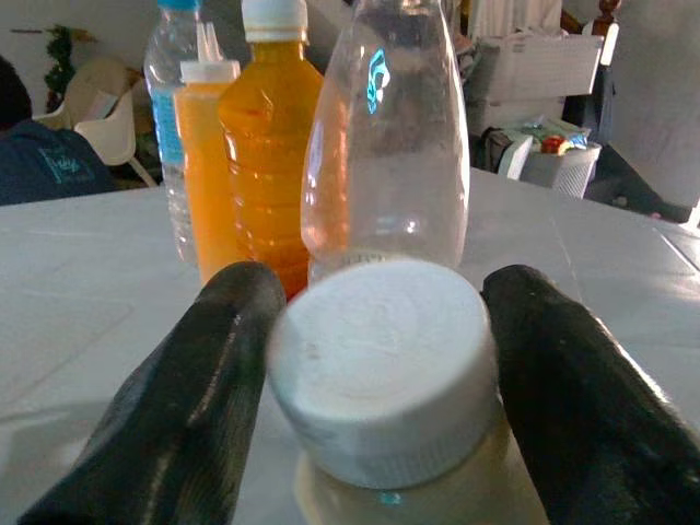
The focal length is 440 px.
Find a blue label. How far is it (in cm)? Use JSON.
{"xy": [164, 106], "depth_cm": 33.1}
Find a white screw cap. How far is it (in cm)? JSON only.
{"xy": [383, 360], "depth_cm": 7.2}
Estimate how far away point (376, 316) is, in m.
0.08
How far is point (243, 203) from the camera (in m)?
0.23
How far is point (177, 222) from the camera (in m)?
0.39
